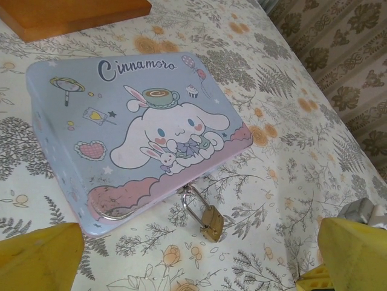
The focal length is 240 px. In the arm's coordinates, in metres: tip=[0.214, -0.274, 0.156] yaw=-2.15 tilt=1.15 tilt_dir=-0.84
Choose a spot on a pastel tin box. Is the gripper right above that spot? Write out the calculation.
Pastel tin box: pixel (120, 139)
Going straight down, the gripper lands at: (113, 275)
Gap right in the image ~ -0.029 m, after correcting for the viewing angle (in raw pixels, the point is right of the landing spot)
Gap up in the image ~ 0.078 m
Image right, in the arm's axes = (cos(yaw), sin(yaw)) = (cos(-2.15), sin(-2.15)) = (-0.547, -0.837)
Image up, in the arm's axes = (-sin(yaw), cos(yaw)) = (0.837, -0.547)
Move = gap right * image right + gap up * image up = -0.029 * (-0.547, -0.837) + 0.078 * (0.837, -0.547) = (0.081, -0.018) m
Target = tip + move = (0.214, -0.274) + (0.081, -0.018) = (0.295, -0.292) m
Distance to move = sqrt(0.081**2 + (-0.018)**2) = 0.083 m
Lined up (within 0.02 m)? 0.083 >= 0.02, so no
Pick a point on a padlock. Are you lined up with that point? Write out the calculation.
Padlock: pixel (211, 222)
Going straight down, the gripper lands at: (113, 275)
Gap right in the image ~ 0.081 m
Gap up in the image ~ 0.050 m
Image right, in the arm's axes = (cos(yaw), sin(yaw)) = (cos(-2.15), sin(-2.15)) = (-0.547, -0.837)
Image up, in the arm's axes = (-sin(yaw), cos(yaw)) = (0.837, -0.547)
Move = gap right * image right + gap up * image up = 0.081 * (-0.547, -0.837) + 0.050 * (0.837, -0.547) = (-0.002, -0.095) m
Target = tip + move = (0.214, -0.274) + (-0.002, -0.095) = (0.212, -0.369) m
Distance to move = sqrt((-0.002)**2 + (-0.095)**2) = 0.095 m
Lined up (within 0.02 m)? 0.095 >= 0.02, so no
